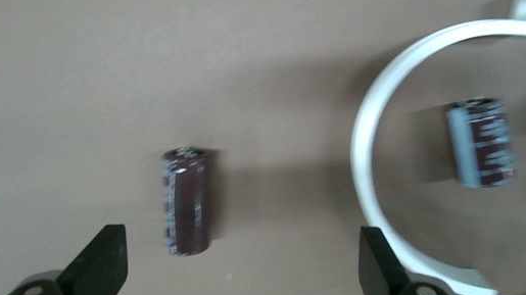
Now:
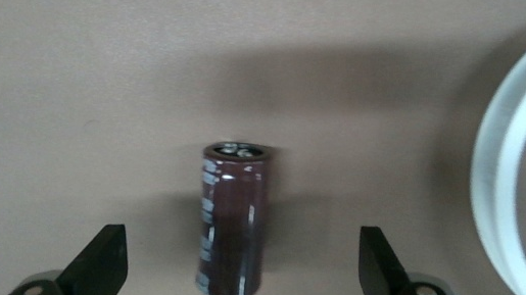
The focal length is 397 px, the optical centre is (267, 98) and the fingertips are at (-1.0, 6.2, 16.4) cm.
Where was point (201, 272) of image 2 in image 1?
[166, 236]
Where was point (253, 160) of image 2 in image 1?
[198, 158]
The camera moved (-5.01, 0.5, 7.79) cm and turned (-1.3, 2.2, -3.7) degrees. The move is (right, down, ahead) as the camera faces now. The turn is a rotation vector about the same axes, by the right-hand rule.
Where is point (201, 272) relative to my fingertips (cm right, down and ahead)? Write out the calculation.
Match in image 1: (166, 236)
Lens distortion: small
Corrected for the turn = (166, 236) rotated by (1.3, -2.2, 3.7) degrees = (142, 220)
Parallax in x = 142 - 201 = -59 px
Pixels from centre = 142 - 267 = -125 px
Depth = (focal length * move right - pixels from centre * move ahead) / parallax = (397 * (-5.01) - (-125) * 7.79) / (-59) = (-1988.97 - (-973.75)) / (-59) = -1015.22 / (-59) = 17.2 cm
Right of the camera = (x - centre x) * depth / focal length = (201 - 267) * 17.2 / 397 = -2.9 cm
Down from the camera = (y - centre y) * depth / focal length = (272 - 98) * 17.2 / 397 = 7.5 cm
Offset = (right, down, depth) - fingertips = (-2.9, 7.5, 17.2) - (-1.0, 6.2, 16.4) = (-1.9, 1.3, 0.8) cm
Between the fingers? maybe
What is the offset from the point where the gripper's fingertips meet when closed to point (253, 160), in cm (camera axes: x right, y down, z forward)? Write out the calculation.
Match in image 1: (198, 158)
Lens distortion: small
Corrected for the turn = (198, 158) rotated by (1.3, -2.2, 3.7) degrees = (179, 144)
Parallax in x = 179 - 253 = -74 px
Pixels from centre = 179 - 267 = -88 px
Depth = (focal length * move right - pixels from centre * move ahead) / parallax = (397 * (-5.01) - (-88) * 7.79) / (-74) = (-1988.97 - (-685.52)) / (-74) = -1303.45 / (-74) = 17.6 cm
Right of the camera = (x - centre x) * depth / focal length = (253 - 267) * 17.6 / 397 = -0.6 cm
Down from the camera = (y - centre y) * depth / focal length = (160 - 98) * 17.6 / 397 = 2.7 cm
Offset = (right, down, depth) - fingertips = (-0.6, 2.7, 17.6) - (-1.0, 6.2, 16.4) = (0.4, -3.5, 1.2) cm
Between the fingers? no
